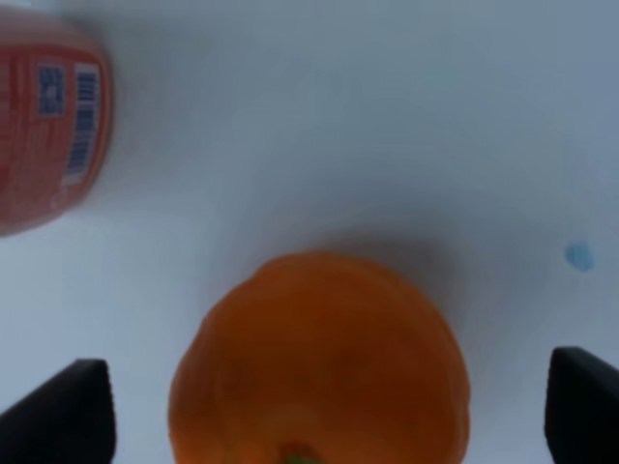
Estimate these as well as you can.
Query: Determine the axial distance between the fingertips and the slim pink bottle at x=48, y=116. [cm] Answer in JSON.
Result: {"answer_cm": 3.2}
Query: For this image, determine the depth of the orange at x=319, y=358. [cm] Answer in JSON.
Result: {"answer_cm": 12.2}
Query: tell me up or down in the wrist image to point at the slim pink bottle at x=48, y=116
Answer in JSON.
Result: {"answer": "up"}
Query: Exercise: find the lateral displacement from the fingertips to the slim pink bottle at x=48, y=116. [cm] Answer in JSON. Count right as positive.
Result: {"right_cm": -6.2}
Query: What's the left-right and up-down distance between where the gripper is pointing and the orange at x=319, y=358 in cm? Answer in JSON. Count right and down as positive.
Result: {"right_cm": -0.2, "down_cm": -0.4}
